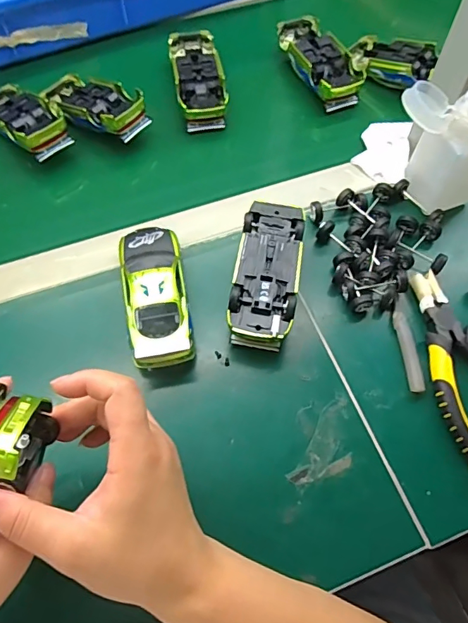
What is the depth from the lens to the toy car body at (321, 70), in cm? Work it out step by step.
Edges: (288, 20), (354, 106)
Physical size parallel to the image plane ≈ 12.4 cm
Apparent size = √((354 - 288)² + (106 - 20)²) = 108 px
Focal length ≈ 460 px
Distance = focal length · physical size / apparent size = 460 · 12.4 / 108 = 52.8 cm
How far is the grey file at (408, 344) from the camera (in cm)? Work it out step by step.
Edges: (395, 297), (419, 394)
Physical size parallel to the image plane ≈ 8.3 cm
Apparent size = √((419 - 395)² + (394 - 297)²) = 100 px
Distance = focal length · physical size / apparent size = 460 · 8.3 / 100 = 38.2 cm
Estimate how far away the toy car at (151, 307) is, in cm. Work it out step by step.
Edges: (144, 227), (166, 367)
Physical size parallel to the image plane ≈ 11.8 cm
Apparent size = √((166 - 144)² + (367 - 227)²) = 142 px
Distance = focal length · physical size / apparent size = 460 · 11.8 / 142 = 38.2 cm
